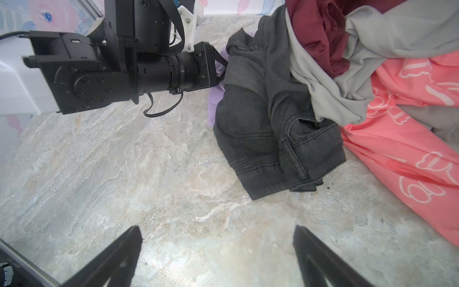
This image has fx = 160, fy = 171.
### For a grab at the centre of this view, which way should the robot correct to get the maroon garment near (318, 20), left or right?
Right

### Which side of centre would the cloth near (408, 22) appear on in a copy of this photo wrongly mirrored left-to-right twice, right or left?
Right

